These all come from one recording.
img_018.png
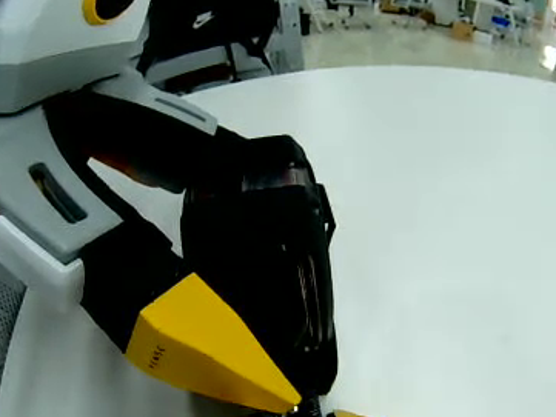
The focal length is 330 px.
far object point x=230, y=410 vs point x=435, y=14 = point x=435, y=14
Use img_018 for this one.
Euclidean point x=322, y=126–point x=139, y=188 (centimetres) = 17
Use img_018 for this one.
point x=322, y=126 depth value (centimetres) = 29
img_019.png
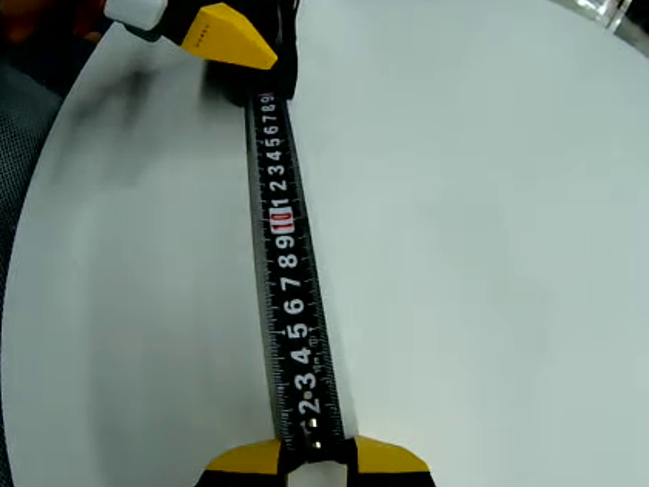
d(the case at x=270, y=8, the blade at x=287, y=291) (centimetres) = 16
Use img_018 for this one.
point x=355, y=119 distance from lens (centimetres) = 29
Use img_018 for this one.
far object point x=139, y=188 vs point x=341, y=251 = point x=139, y=188
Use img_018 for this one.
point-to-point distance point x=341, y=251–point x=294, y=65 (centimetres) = 93
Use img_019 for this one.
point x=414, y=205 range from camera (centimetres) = 16
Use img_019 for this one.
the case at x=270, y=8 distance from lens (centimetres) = 15
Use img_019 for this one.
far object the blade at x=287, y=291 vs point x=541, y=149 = point x=541, y=149
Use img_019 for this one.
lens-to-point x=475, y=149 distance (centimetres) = 18
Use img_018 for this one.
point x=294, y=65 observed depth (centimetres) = 97
